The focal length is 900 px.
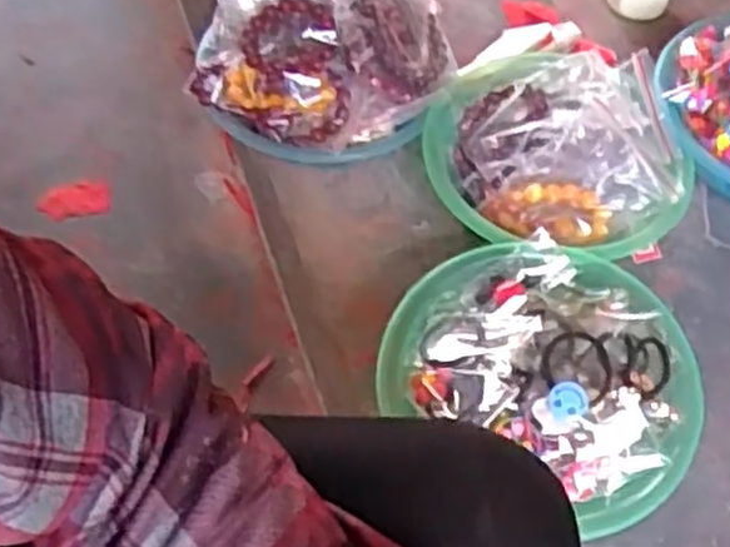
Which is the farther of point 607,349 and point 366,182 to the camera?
point 366,182

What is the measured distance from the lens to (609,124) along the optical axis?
0.791m

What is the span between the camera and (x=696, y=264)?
0.806 metres

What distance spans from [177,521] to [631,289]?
473 millimetres

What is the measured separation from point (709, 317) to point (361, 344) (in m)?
0.309

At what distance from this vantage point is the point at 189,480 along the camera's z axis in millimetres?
354

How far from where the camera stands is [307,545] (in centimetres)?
36.0

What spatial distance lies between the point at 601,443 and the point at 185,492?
0.368m

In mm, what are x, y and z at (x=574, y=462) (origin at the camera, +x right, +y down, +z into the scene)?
(149, 134, 632)

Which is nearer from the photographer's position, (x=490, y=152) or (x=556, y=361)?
(x=556, y=361)

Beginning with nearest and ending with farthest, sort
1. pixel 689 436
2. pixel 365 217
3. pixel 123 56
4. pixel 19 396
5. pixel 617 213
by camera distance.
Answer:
pixel 19 396 → pixel 689 436 → pixel 617 213 → pixel 365 217 → pixel 123 56

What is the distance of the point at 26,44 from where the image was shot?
129.3 centimetres

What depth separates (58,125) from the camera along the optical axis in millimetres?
1210

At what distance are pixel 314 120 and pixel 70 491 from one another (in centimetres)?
56.3

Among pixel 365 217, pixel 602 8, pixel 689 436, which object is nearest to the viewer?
pixel 689 436

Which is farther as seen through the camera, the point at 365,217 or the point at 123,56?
the point at 123,56

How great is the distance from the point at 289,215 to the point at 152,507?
0.536 meters

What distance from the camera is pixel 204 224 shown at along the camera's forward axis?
109.5 centimetres

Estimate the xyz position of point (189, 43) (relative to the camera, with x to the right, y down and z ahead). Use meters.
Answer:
(-0.239, -0.316, 1.252)

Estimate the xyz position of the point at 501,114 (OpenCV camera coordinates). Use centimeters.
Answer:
(12.8, -14.8, 83.5)

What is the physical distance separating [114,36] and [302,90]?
57.3 cm

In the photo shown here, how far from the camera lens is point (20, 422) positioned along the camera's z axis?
10.95 inches

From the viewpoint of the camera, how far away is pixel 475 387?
2.172 feet
